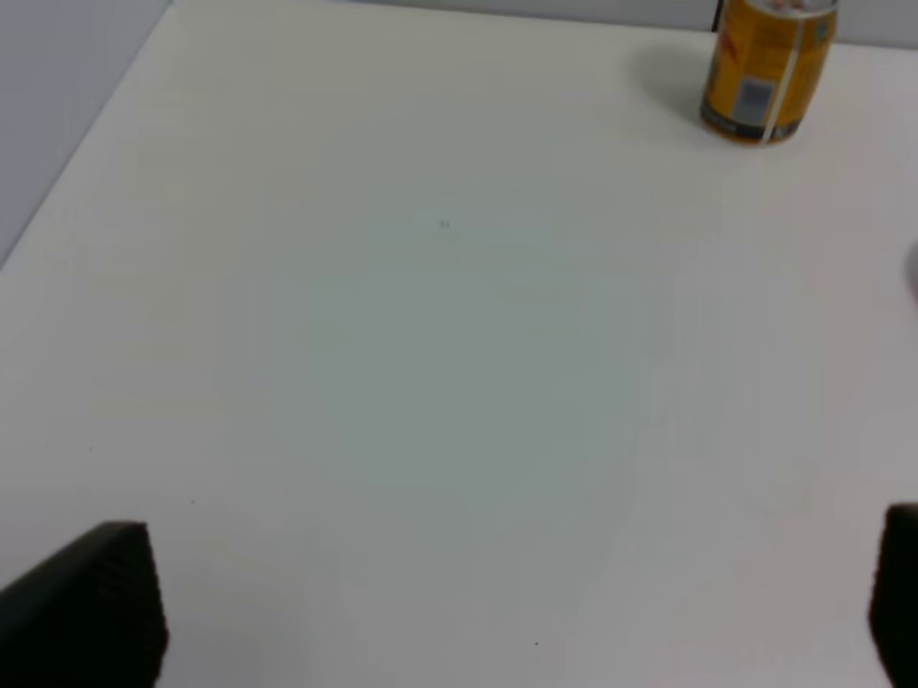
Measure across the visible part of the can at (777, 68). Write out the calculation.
Real size ≈ 6.2 cm
Edge pixels: (714, 53), (818, 78)
Size in the image = √((818 - 714)² + (78 - 53)²) = 107 px
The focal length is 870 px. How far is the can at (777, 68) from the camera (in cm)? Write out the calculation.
Distance = focal length · real size / size in the image = 870 · 6.2 / 107 = 50.4 cm
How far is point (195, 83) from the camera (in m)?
0.59
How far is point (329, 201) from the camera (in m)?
0.51
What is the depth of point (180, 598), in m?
0.35
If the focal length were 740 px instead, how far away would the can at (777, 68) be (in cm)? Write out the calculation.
Distance = focal length · real size / size in the image = 740 · 6.2 / 107 = 42.9 cm
